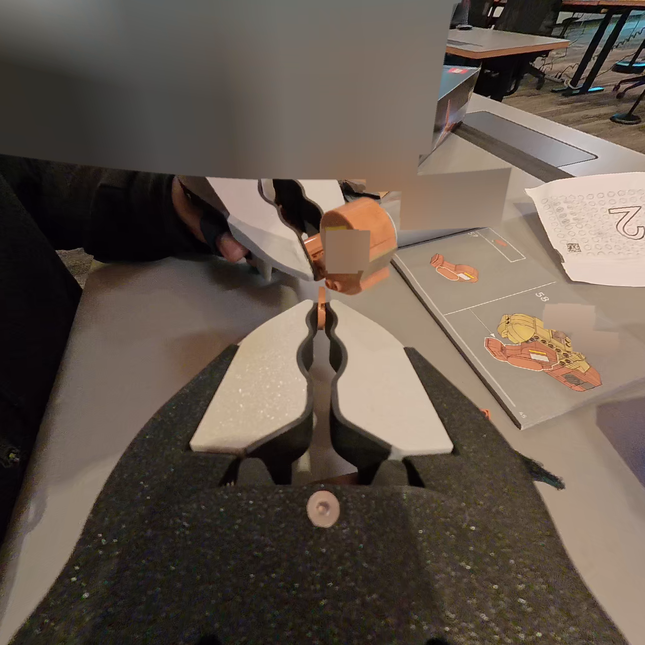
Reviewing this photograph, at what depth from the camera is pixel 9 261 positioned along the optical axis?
0.605 ft

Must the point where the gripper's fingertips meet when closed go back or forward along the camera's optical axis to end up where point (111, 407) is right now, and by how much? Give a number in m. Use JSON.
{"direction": "forward", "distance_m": 0.048}

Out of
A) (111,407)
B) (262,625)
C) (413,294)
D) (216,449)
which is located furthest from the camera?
(413,294)

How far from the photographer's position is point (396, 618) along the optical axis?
0.126 feet

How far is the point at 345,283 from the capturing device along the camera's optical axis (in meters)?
0.125

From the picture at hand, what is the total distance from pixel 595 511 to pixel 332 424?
17.1cm

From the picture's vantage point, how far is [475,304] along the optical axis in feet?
0.765

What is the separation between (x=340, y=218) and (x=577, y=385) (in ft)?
0.667

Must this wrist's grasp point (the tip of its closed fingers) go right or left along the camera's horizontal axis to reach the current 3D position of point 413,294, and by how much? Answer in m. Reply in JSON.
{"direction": "right", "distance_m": 0.084}

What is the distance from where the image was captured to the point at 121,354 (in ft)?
0.721

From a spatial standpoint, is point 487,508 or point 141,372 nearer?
point 487,508

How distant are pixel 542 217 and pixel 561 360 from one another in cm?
18.0

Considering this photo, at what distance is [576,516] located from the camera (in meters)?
0.143

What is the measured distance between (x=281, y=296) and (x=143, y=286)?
14.0 centimetres

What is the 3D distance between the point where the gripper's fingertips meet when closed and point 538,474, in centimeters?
15.7

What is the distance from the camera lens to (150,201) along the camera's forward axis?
0.801 feet

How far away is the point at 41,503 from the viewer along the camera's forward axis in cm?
15.7

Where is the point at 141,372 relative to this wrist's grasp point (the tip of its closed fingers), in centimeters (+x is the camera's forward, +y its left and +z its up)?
(6.5, 13.9, -4.8)

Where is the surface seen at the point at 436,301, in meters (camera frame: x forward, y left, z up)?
(0.237, -0.100, 0.019)

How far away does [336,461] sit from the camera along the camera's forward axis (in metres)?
0.165

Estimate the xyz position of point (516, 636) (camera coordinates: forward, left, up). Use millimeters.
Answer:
(37, -27, -43)

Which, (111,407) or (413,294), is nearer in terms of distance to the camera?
(111,407)

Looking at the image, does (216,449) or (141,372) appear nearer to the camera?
(216,449)

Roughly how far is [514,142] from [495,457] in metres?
0.583

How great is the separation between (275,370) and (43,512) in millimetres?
185

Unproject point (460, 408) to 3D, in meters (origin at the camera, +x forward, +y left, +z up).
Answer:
(0.074, -0.038, -0.024)

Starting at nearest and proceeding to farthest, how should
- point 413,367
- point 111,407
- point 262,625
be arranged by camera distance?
point 262,625 → point 413,367 → point 111,407
